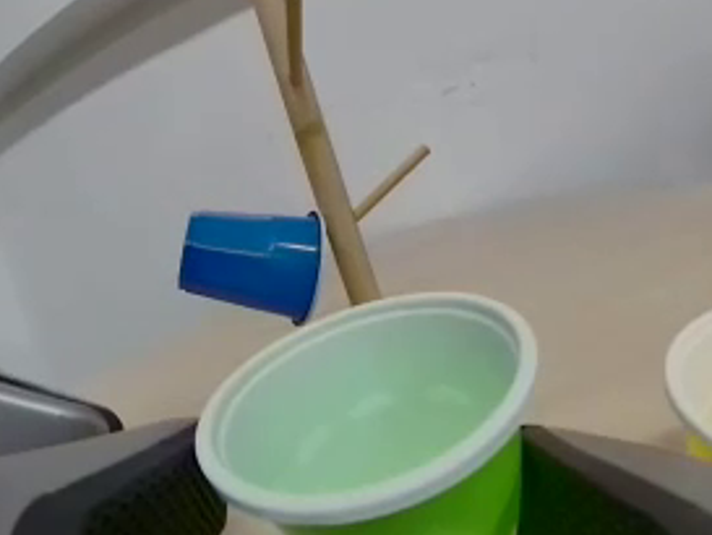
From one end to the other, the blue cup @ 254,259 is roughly 8 cm.
